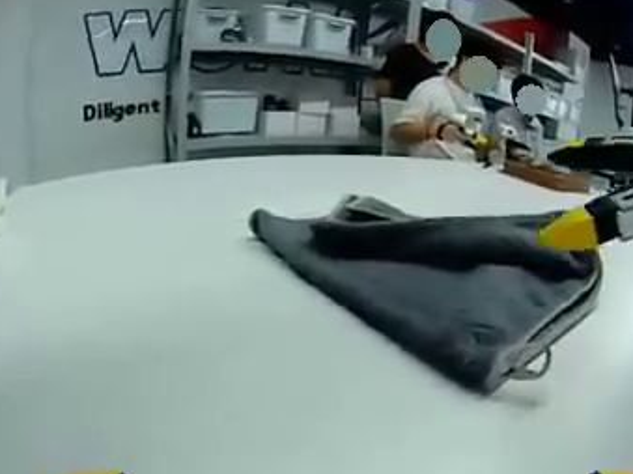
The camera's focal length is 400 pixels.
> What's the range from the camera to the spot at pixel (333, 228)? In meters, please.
Approximately 0.401 meters.
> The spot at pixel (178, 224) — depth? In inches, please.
Around 20.4 inches.
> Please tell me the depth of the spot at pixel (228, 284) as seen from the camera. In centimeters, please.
It's 35.7 centimeters away.
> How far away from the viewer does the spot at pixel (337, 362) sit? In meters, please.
0.253 meters or so.
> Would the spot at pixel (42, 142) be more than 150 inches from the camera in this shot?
No.
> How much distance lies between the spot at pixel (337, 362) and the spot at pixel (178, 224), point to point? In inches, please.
Straight line: 13.7 inches.
